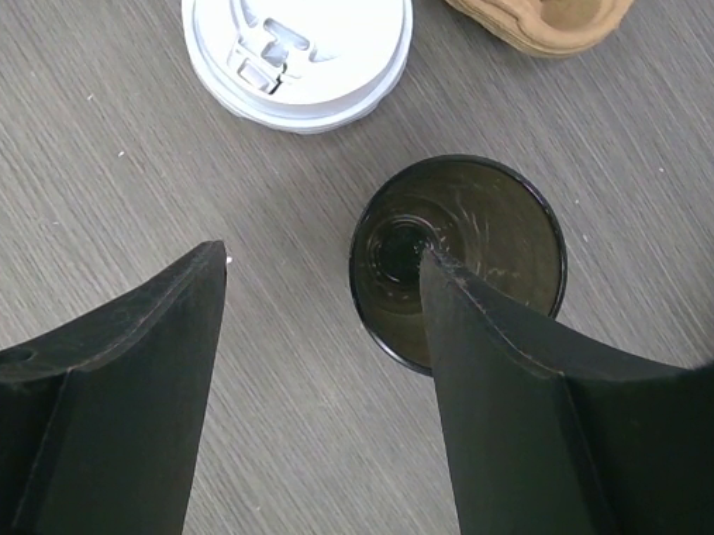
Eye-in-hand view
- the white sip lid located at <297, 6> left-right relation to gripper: Left
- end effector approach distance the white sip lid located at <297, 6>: 10.8 cm
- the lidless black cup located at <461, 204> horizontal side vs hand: Right
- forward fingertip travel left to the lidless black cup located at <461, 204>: 9.0 cm
